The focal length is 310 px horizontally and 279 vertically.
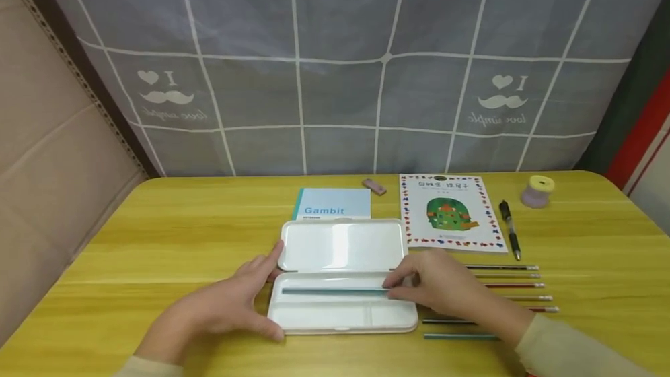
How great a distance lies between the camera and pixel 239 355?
0.426m

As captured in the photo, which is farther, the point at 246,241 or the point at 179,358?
the point at 246,241

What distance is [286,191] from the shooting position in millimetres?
654

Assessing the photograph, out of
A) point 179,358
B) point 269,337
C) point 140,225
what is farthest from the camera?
point 140,225

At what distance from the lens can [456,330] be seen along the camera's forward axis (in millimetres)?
419

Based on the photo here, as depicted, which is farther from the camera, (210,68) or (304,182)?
(304,182)

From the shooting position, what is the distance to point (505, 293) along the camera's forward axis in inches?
17.40

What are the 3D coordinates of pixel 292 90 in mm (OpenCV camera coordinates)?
(-78, -202, 573)

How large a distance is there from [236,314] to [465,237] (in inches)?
14.48

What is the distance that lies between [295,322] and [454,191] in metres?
0.384

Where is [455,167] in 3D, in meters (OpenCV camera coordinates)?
(0.261, -0.051, 0.660)

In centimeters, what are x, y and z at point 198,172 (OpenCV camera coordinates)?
(-30.2, -4.1, 71.7)

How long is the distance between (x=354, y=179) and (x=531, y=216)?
1.124 feet

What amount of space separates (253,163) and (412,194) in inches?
13.68

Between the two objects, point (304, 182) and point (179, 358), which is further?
point (304, 182)

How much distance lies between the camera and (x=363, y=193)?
2.069 ft

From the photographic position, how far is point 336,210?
1.969ft

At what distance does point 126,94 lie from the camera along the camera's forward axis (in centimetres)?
58.0

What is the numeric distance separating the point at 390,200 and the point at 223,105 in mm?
374

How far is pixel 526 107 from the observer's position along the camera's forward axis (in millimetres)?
561

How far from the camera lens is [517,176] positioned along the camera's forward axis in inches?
25.08

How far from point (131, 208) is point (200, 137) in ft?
0.652

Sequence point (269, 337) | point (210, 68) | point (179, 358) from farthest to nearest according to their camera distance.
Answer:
point (210, 68) → point (269, 337) → point (179, 358)
